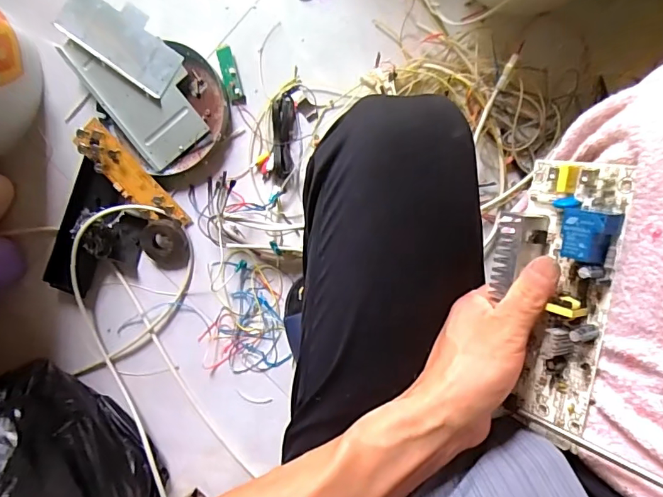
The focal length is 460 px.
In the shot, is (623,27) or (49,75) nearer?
(623,27)

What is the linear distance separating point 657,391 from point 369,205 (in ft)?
0.676

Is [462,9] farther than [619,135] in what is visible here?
Yes

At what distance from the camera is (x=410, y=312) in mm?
330

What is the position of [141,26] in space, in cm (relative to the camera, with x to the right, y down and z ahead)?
(-28.5, -33.3, 69.9)

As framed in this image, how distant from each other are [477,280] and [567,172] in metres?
0.104

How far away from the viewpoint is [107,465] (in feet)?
2.222

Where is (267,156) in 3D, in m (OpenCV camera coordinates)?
(-0.099, -0.141, 0.710)

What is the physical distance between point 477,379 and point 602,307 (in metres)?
0.092

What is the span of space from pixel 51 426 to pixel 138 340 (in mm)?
163

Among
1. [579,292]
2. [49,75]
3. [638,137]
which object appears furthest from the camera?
[49,75]

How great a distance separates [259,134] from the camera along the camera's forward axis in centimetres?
71.3

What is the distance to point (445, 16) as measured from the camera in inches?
26.07

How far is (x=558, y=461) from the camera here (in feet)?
0.962

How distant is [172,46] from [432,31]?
0.386 meters

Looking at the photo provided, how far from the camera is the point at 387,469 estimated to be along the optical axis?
28.9cm

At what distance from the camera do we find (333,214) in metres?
0.342

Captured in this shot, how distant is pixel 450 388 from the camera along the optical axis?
299 mm

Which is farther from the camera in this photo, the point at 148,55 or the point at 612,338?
the point at 148,55

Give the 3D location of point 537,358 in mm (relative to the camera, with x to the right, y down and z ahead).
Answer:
(148, 79, 334)

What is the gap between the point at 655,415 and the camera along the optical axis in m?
0.272

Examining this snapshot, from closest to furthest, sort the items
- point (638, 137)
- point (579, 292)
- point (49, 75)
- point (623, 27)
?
point (638, 137), point (579, 292), point (623, 27), point (49, 75)

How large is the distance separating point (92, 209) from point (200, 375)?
1.025ft
